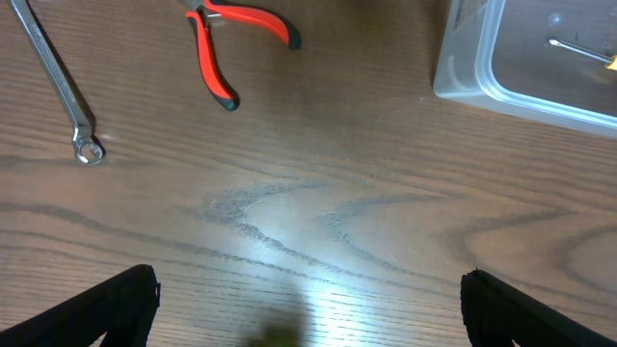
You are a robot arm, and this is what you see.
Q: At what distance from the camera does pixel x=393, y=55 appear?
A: 10.1 inches
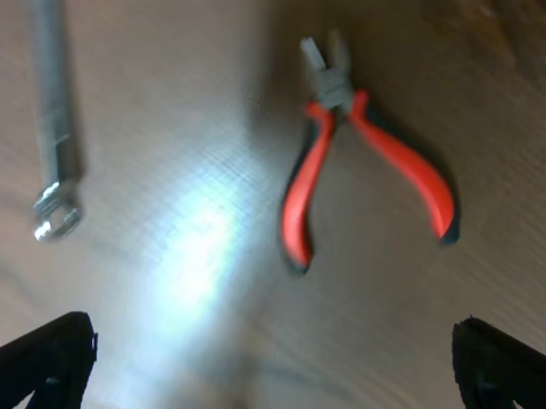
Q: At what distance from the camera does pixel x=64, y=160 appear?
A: 7.1 inches
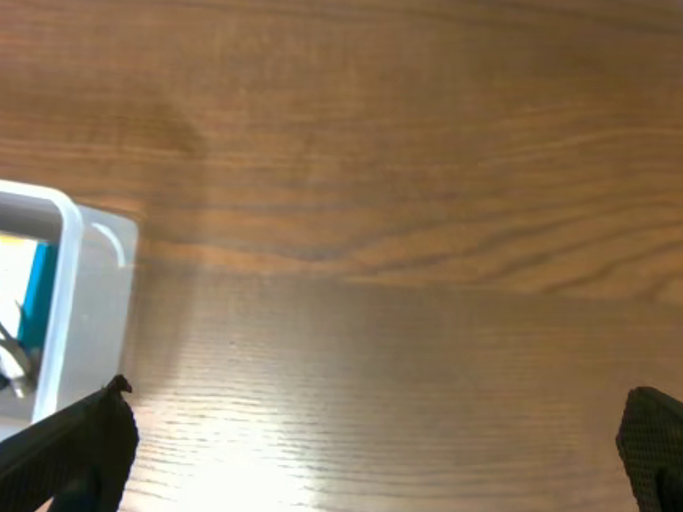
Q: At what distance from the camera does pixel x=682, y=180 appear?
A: 13.4 inches
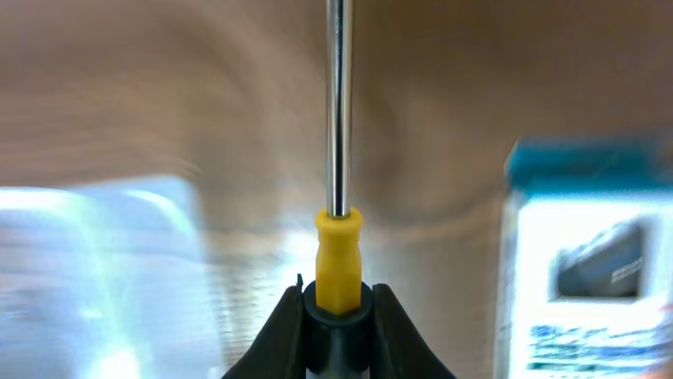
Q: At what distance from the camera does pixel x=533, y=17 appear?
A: 6.9 inches
